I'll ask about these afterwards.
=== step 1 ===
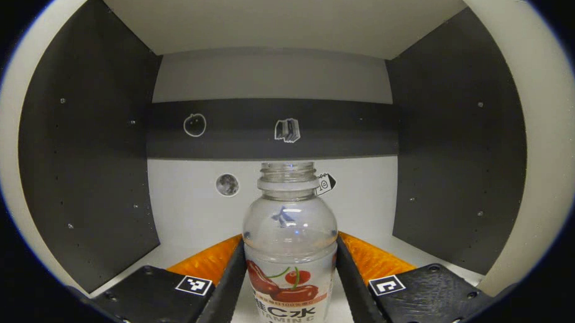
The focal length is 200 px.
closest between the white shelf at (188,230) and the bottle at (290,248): bottle
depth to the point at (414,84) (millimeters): 259
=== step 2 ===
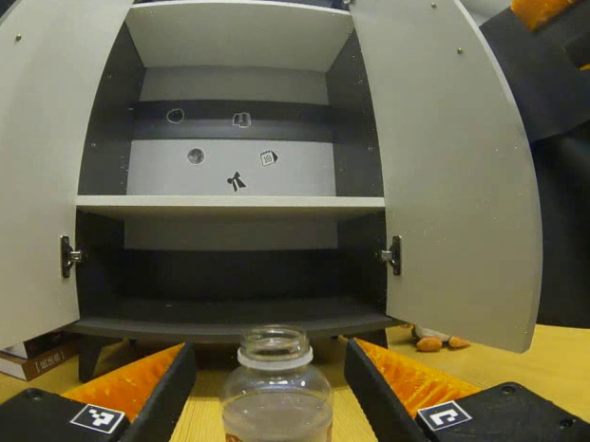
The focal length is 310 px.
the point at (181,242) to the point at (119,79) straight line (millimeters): 390
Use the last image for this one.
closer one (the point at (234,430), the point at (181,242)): point at (234,430)
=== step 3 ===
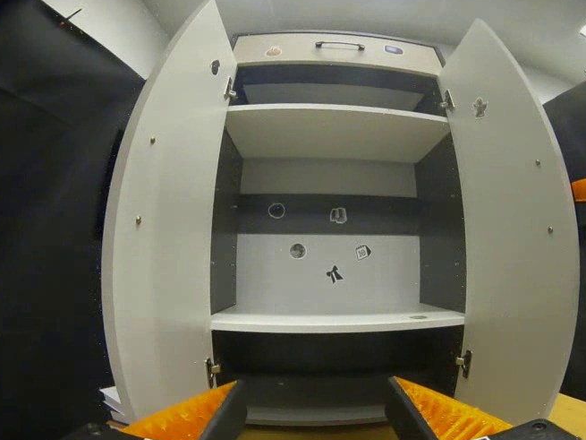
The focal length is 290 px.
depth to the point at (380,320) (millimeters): 434
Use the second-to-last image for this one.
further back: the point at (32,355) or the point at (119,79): point at (119,79)
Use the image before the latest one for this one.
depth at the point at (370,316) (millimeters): 410
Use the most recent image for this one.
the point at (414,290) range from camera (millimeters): 656
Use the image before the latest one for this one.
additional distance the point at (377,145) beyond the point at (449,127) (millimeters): 176
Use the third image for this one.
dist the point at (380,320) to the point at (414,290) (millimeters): 274
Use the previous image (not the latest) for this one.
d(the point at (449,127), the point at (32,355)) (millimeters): 665
